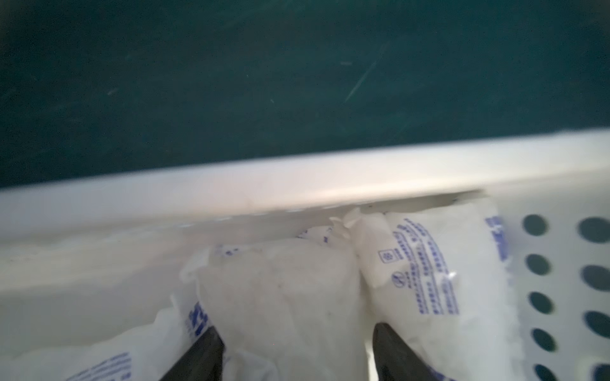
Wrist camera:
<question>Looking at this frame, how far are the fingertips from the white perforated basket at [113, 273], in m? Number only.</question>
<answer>0.09</answer>
